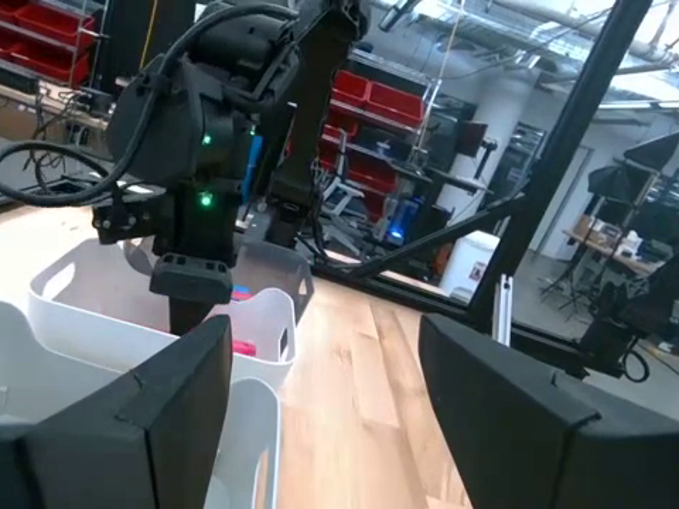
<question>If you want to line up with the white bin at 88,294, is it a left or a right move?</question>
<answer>Left.</answer>
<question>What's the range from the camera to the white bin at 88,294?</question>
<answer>408 millimetres.</answer>
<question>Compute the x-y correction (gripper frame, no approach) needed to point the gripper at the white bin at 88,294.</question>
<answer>Left 189 millimetres, down 114 millimetres.</answer>
